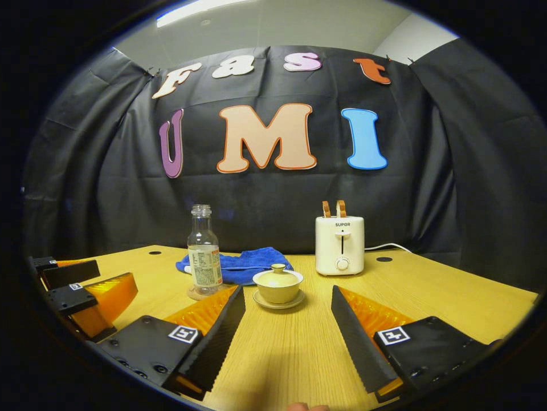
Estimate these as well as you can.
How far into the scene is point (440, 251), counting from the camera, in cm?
50.9 centimeters
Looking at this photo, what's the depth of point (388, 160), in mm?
590 millimeters
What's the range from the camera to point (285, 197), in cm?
66.9 centimeters
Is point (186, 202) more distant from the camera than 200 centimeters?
nope
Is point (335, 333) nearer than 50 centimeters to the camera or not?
yep
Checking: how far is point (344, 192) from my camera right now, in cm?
63.5 centimeters
